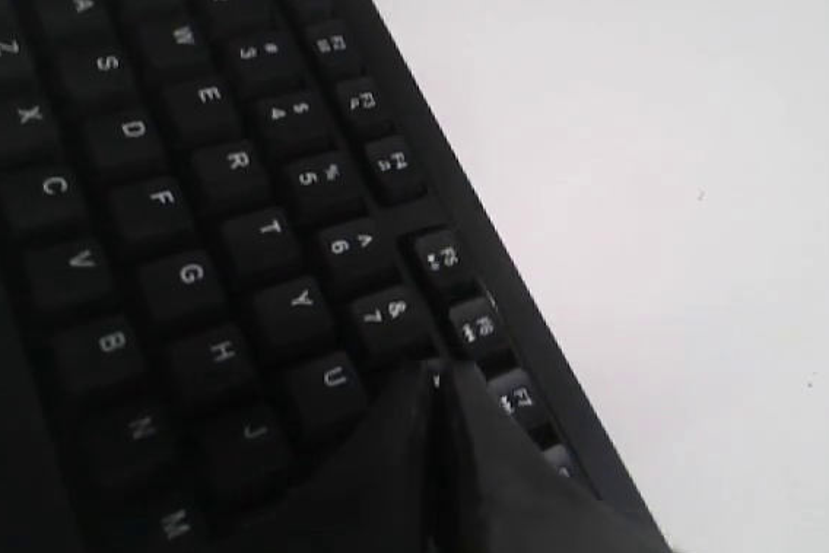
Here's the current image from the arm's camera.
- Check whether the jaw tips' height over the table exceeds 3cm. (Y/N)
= Y
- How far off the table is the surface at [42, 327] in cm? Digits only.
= 2.0
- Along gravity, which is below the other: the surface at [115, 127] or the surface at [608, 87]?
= surface at [608, 87]
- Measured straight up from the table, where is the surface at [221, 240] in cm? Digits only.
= 2.2
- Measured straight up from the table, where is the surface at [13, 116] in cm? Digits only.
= 2.0
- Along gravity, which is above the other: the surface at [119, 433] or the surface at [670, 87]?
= surface at [119, 433]
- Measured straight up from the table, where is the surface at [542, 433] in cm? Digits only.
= 2.3
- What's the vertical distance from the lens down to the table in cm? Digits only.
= 17.1
